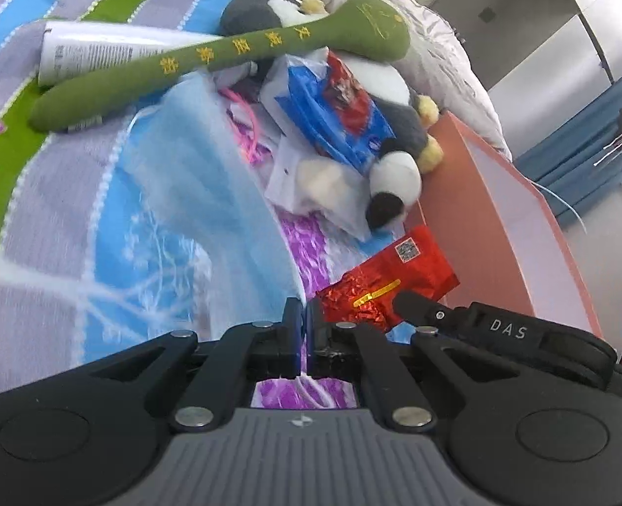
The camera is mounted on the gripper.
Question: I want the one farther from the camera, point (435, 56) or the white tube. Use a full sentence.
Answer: Between point (435, 56) and the white tube, the one lying at greater depth is point (435, 56).

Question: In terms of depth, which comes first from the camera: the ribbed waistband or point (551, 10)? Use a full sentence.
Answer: No ribbed waistband in view, so I can't say.

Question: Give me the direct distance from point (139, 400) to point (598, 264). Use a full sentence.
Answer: As the crow flies, point (139, 400) to point (598, 264) is 101.0 inches.

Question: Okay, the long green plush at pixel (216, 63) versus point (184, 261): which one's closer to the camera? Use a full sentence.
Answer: Looking at the long green plush at pixel (216, 63) and point (184, 261), what sits nearer the lens is point (184, 261).

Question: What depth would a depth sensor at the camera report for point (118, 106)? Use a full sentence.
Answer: The depth of point (118, 106) is 9.8 inches.

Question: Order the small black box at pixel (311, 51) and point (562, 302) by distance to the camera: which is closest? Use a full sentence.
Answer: No small black box in view, so I can't say.

